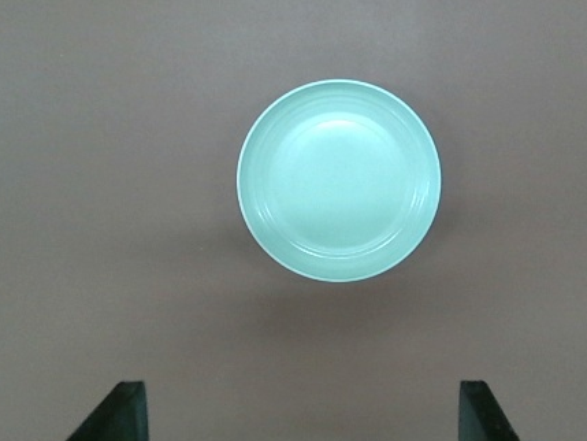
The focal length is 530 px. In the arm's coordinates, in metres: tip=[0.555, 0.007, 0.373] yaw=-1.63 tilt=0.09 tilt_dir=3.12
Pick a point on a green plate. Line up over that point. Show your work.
Green plate: at (338, 171)
Spot straight below the gripper: (326, 190)
Offset right in the picture ~ 0.013 m
Offset up in the picture ~ 0.018 m
Picture right, in the arm's axes = (cos(yaw), sin(yaw)) = (cos(-1.63), sin(-1.63)) = (-0.059, -0.998)
Picture up, in the arm's axes = (-sin(yaw), cos(yaw)) = (0.998, -0.059)
Move = offset right * picture right + offset up * picture up = 0.013 * (-0.059, -0.998) + 0.018 * (0.998, -0.059) = (0.017, -0.014) m
Target = tip + move = (0.555, 0.007) + (0.017, -0.014) = (0.572, -0.007) m
Length of the move = sqrt(0.017**2 + (-0.014)**2) = 0.022 m
Lined up to begin with (within 0.02 m)? 0.022 >= 0.02, so no
